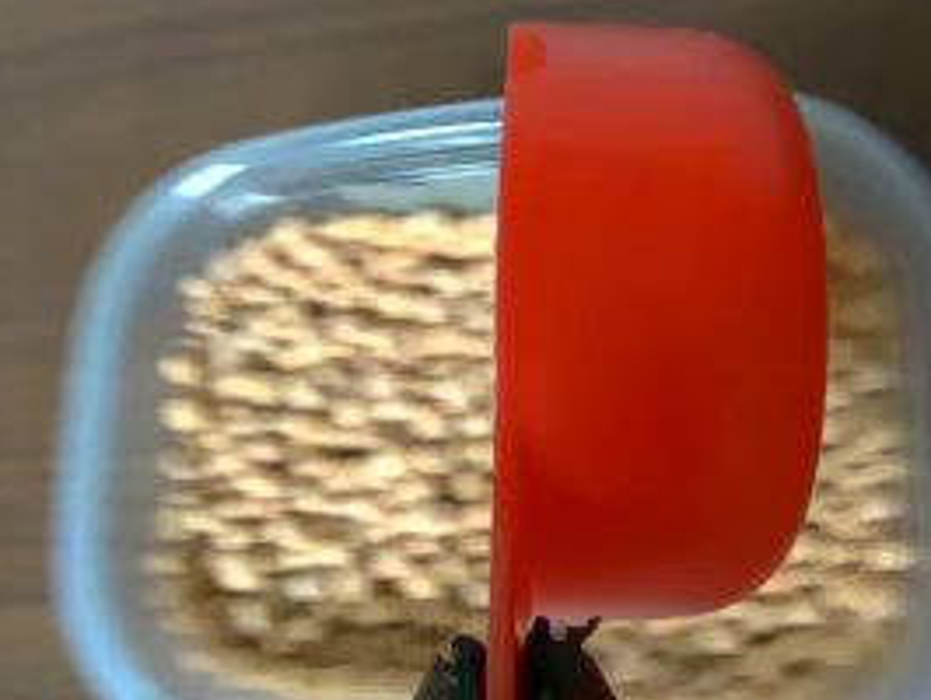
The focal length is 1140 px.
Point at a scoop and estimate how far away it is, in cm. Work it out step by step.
Pixel: (656, 176)
Opposite edges: (497, 388), (819, 396)
Span in the image = √((819 − 497)² + (396 − 388)²) = 322 px
Actual span ≈ 2.7 cm
Depth = focal length × actual span ÷ span in the image = 1140 × 2.7 ÷ 322 = 9.6 cm
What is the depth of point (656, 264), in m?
0.092
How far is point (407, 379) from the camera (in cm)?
22.2
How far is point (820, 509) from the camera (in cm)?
19.5
